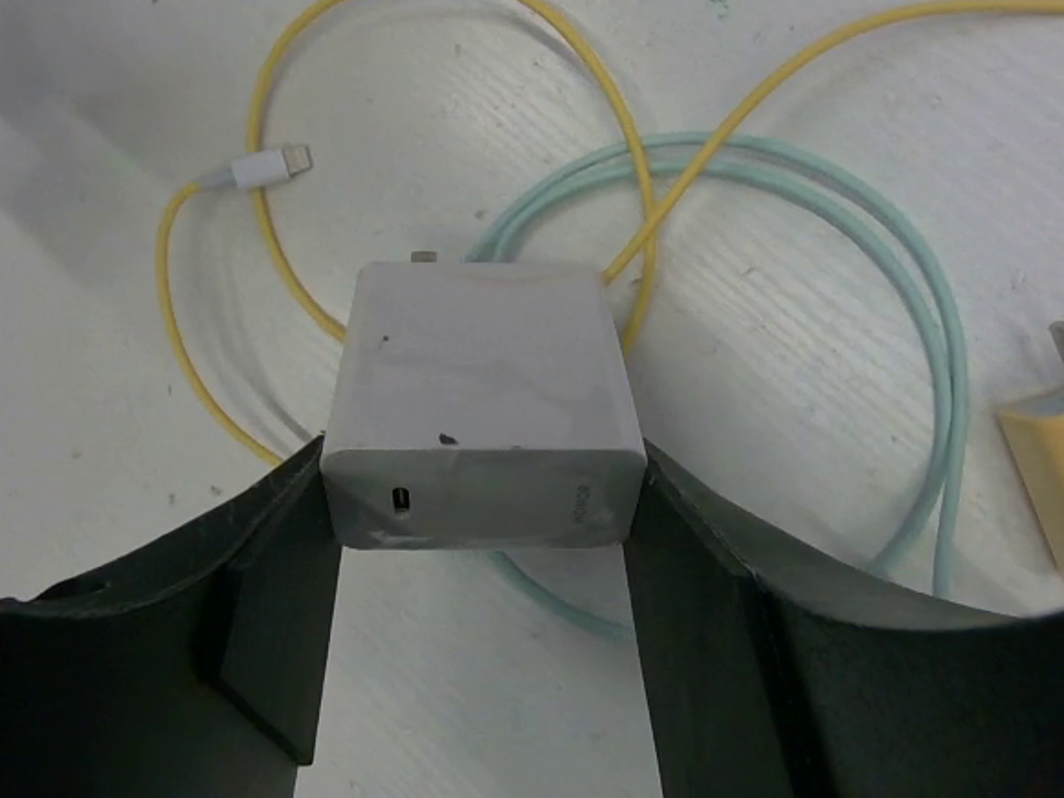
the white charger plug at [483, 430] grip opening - 5.4 centimeters
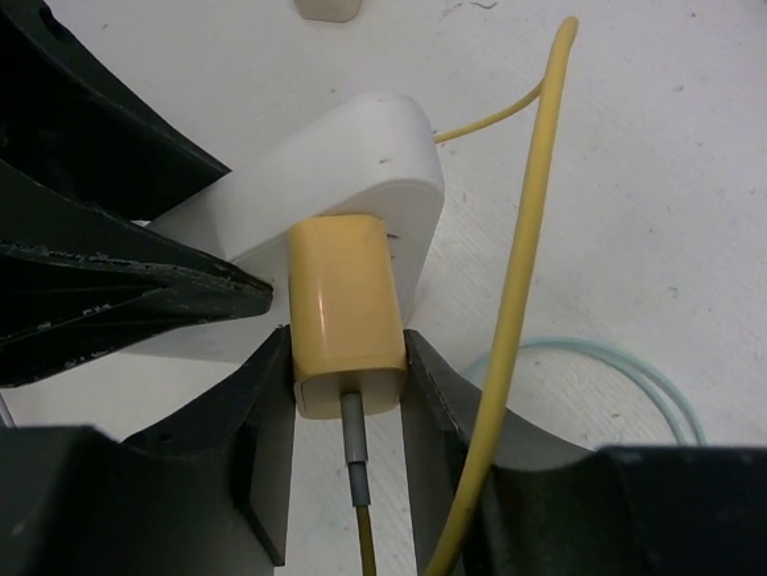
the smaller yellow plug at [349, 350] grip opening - 2.6 centimeters
